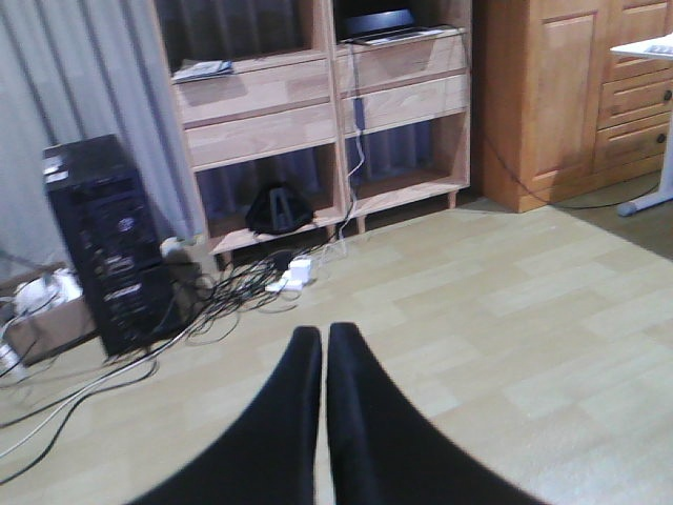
larger camera distance the shelf at (x=264, y=127) or the black computer tower at (x=105, y=242) ... The shelf
viewer distance to the wooden cabinet at (x=547, y=95) ... 207 cm
the white power strip at (x=294, y=275) camera range ... 195 cm
